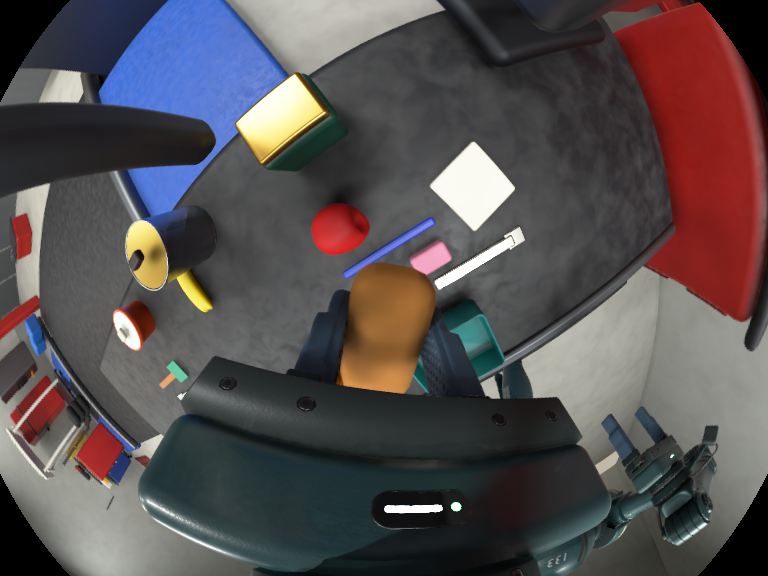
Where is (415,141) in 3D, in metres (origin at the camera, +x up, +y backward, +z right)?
(0.178, -0.276, 0.038)

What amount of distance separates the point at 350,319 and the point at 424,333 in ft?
0.119

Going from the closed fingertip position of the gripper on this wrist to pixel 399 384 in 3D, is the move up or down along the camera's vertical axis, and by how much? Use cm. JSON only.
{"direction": "down", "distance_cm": 3.8}

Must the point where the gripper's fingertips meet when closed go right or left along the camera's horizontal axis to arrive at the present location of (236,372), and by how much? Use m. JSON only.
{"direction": "left", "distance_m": 0.039}

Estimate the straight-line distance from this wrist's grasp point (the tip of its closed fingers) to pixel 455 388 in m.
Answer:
0.073

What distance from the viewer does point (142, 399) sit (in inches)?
19.73

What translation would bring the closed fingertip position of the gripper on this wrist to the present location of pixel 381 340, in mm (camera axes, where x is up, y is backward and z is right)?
(-10, 34, -2)

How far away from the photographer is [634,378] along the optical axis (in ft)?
6.251

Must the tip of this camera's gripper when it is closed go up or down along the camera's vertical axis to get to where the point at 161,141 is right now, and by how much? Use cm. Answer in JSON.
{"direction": "up", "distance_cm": 10.3}

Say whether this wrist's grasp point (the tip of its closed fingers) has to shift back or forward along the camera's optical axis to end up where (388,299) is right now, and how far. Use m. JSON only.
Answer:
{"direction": "back", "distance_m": 0.041}

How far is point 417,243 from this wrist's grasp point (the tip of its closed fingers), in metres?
0.196

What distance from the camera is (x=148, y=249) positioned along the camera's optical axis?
21.1cm

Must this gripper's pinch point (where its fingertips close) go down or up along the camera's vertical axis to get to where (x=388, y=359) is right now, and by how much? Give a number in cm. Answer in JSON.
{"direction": "down", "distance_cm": 2.1}

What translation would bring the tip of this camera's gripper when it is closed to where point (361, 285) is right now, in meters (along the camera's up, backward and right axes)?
(0.015, 0.039, -0.011)

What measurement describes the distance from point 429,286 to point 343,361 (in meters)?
0.061

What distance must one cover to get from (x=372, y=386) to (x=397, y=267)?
64mm

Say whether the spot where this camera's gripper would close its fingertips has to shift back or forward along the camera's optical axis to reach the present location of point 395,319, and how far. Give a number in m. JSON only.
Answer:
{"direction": "back", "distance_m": 0.038}

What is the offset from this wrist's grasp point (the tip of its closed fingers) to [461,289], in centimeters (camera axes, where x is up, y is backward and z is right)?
(1.2, -20.4, 11.0)

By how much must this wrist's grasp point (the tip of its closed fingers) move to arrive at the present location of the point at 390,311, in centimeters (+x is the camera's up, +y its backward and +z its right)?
(0.4, 4.0, 0.2)

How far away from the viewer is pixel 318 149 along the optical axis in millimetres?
249
